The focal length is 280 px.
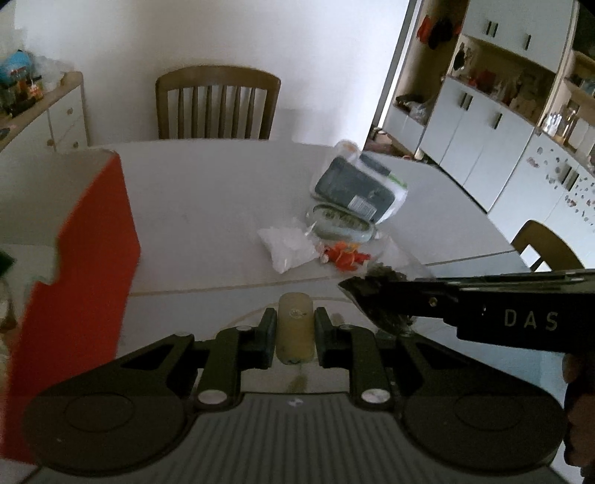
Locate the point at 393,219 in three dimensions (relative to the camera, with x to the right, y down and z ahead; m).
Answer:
(0.133, -0.038, 0.358)

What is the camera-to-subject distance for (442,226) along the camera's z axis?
376mm

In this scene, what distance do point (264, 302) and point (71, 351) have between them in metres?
0.158

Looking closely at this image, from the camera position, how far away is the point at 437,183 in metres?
0.489

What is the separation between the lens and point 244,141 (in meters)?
0.437

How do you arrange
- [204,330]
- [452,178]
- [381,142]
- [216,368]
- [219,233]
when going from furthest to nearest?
[381,142] → [452,178] → [219,233] → [204,330] → [216,368]

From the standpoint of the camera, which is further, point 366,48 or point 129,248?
point 366,48

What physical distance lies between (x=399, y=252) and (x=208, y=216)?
0.729 feet

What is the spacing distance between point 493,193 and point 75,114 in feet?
8.071

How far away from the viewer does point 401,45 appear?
2.111 m

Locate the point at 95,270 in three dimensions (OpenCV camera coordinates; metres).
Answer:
(-0.128, 0.015, 0.145)

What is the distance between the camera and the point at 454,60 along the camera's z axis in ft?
5.590

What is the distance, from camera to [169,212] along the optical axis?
0.286m

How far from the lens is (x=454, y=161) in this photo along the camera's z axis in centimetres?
197.7

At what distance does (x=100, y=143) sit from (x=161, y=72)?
38.2cm

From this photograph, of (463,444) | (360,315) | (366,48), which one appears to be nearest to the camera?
(463,444)

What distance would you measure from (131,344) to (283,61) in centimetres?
107.2

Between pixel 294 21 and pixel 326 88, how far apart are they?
33.2 centimetres

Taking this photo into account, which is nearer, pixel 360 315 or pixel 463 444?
pixel 463 444

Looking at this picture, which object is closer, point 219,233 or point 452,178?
point 219,233

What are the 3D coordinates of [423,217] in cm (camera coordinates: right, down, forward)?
(19.1, -4.4, 38.1)

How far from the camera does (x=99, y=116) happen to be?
0.793 metres

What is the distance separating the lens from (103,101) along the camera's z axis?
759mm
